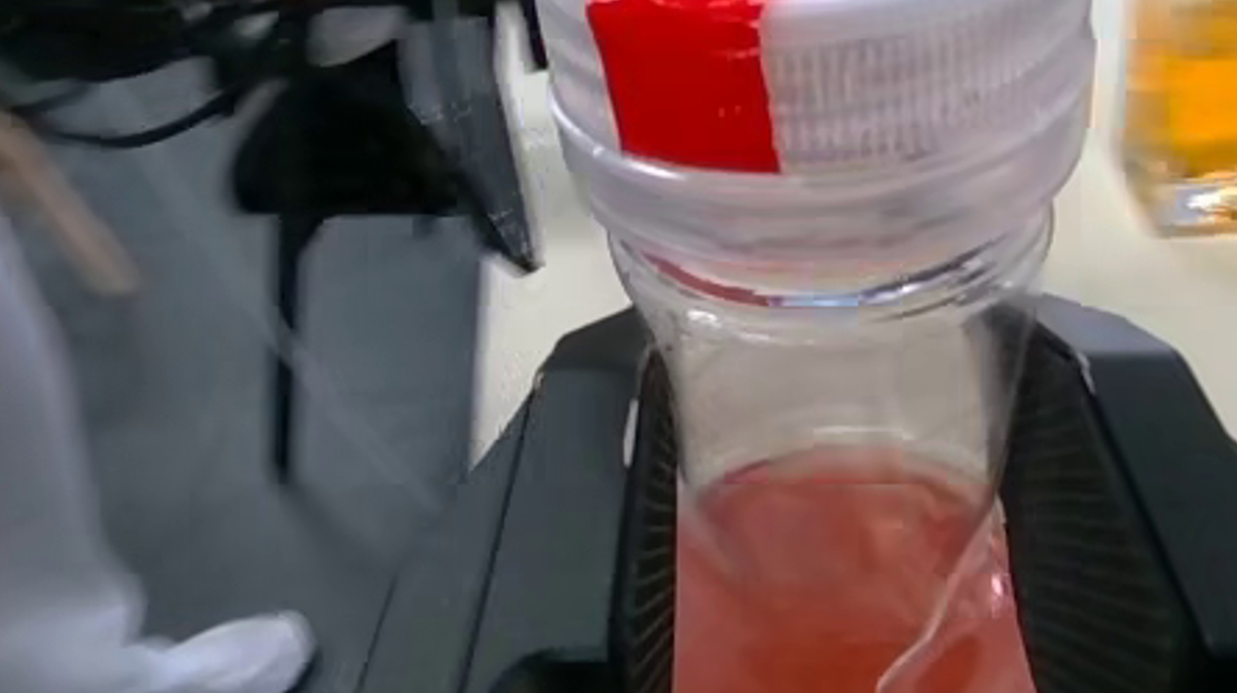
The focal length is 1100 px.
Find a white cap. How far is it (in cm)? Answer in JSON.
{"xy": [926, 26], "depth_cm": 6.2}
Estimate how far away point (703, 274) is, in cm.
7.3
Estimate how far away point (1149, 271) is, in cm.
36.8
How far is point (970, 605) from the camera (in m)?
0.092
